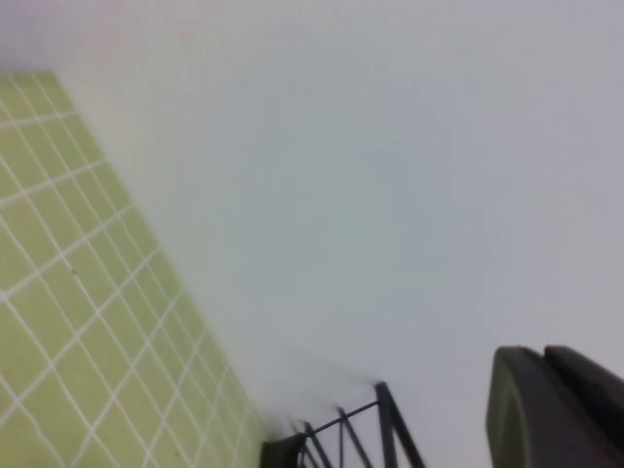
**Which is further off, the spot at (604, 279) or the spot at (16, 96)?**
The spot at (604, 279)

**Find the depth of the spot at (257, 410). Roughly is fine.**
Roughly 58 cm

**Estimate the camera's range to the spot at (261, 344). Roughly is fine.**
Roughly 55 cm

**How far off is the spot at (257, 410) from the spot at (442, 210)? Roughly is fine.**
Roughly 27 cm

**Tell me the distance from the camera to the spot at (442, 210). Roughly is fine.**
Roughly 49 cm

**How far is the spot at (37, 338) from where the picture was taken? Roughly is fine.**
Roughly 32 cm

